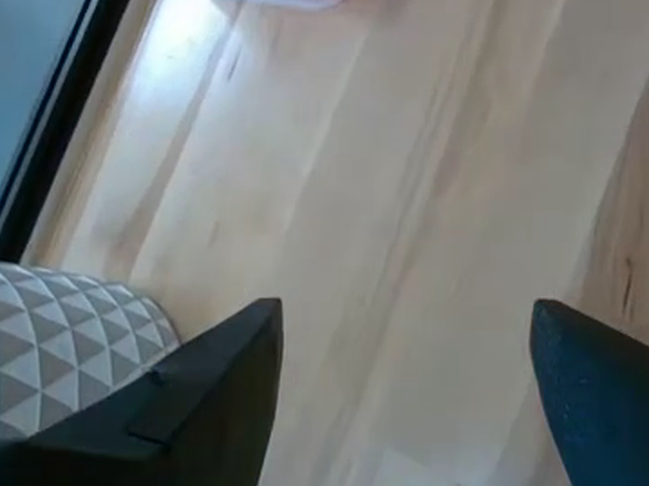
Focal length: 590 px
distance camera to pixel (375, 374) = 25.3 cm.
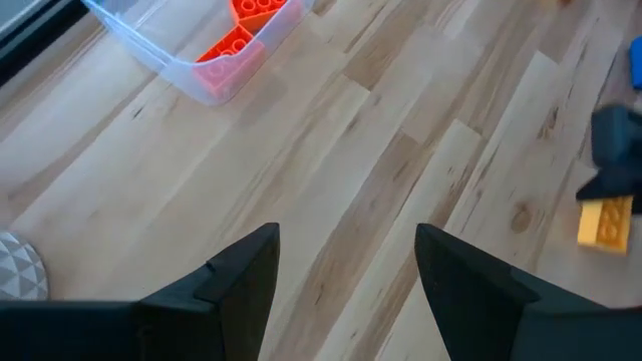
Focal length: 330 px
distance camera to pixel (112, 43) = 30.7 cm.
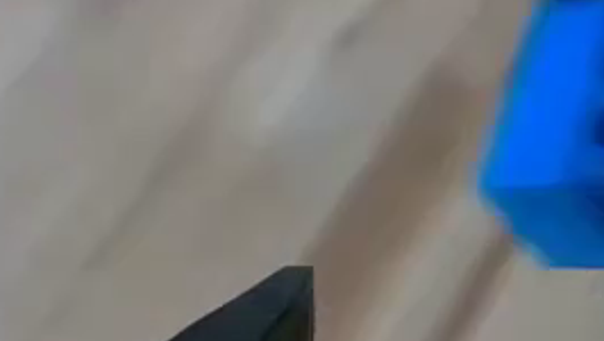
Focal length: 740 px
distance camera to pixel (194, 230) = 30.2 cm.
